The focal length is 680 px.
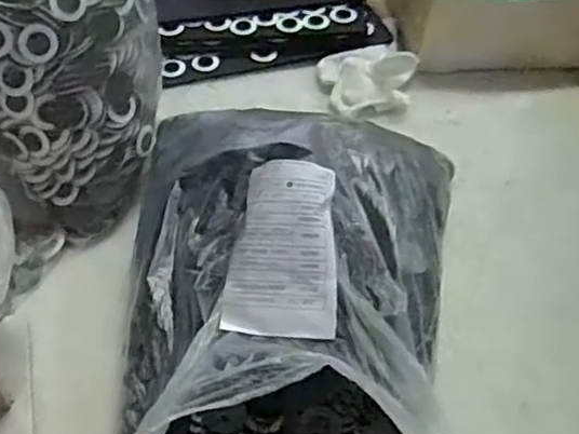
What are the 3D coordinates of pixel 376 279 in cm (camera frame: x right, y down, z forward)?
(5.5, 4.0, 45.1)

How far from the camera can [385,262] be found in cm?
46.3

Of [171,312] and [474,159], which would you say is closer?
[171,312]

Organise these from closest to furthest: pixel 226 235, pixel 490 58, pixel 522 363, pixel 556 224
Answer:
pixel 226 235 → pixel 522 363 → pixel 556 224 → pixel 490 58

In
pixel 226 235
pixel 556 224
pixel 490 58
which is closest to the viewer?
pixel 226 235

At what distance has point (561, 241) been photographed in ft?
1.970

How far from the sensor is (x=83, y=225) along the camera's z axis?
0.548m

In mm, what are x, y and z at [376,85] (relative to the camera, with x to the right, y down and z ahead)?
(85, -131, 676)

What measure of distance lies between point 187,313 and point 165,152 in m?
0.154

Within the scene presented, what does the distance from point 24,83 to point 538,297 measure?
17.05 inches

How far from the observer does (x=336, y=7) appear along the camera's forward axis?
74.4cm

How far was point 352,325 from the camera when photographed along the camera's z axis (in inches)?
16.72

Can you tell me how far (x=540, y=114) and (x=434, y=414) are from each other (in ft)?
1.381

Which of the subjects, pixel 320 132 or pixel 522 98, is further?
pixel 522 98

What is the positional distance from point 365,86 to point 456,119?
0.097 metres

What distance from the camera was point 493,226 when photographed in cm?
61.2

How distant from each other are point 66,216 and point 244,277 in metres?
0.195

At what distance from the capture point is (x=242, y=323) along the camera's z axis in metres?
0.431

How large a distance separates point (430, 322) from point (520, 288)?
13.8 centimetres

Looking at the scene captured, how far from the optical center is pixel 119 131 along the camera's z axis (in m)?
0.526

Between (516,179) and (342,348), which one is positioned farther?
(516,179)

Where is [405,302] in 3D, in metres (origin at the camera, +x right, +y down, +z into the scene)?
(0.073, 0.054, 0.446)

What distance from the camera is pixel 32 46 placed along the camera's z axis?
1.491ft
